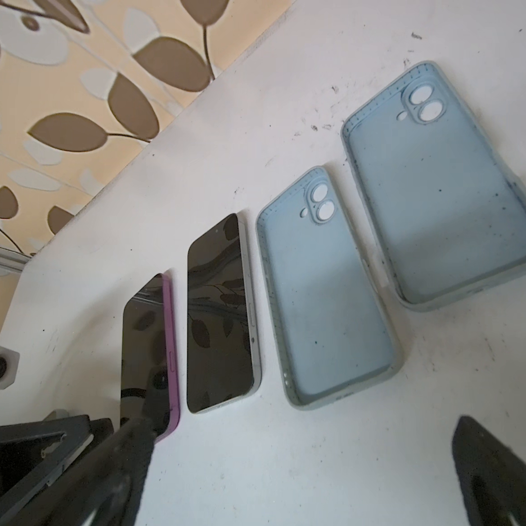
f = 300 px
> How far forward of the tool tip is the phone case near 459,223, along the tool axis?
about 91 millimetres
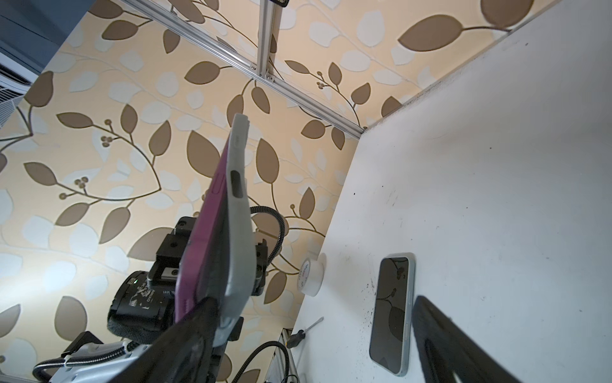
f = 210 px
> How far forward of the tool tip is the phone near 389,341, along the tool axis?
about 122 millimetres
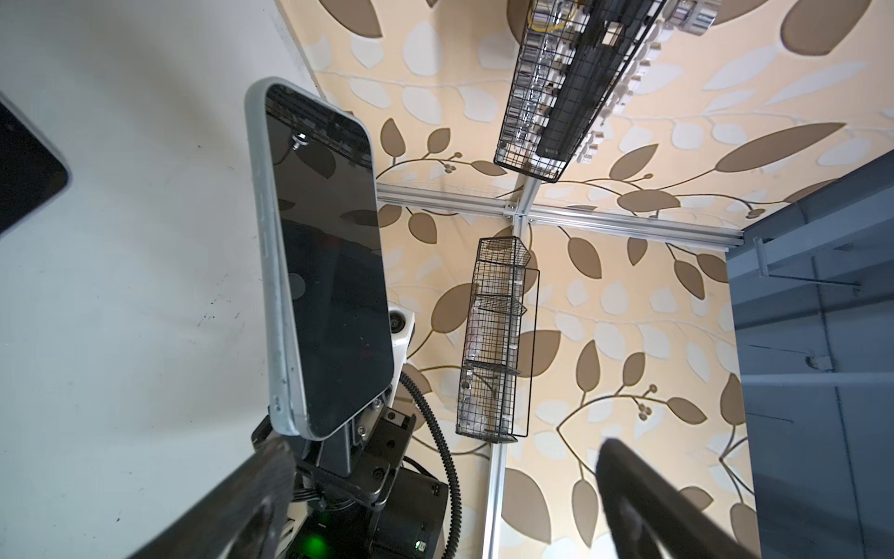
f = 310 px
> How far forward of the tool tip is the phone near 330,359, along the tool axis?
about 63 millimetres
